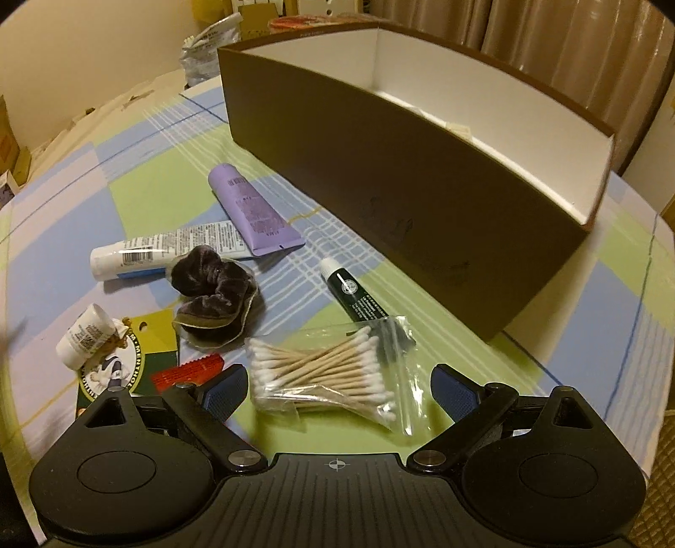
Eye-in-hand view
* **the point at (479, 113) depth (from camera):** 0.31 m
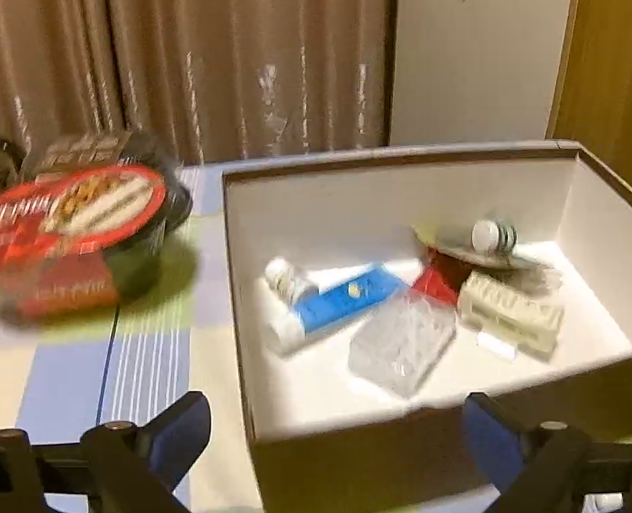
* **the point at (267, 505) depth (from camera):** 0.25 m
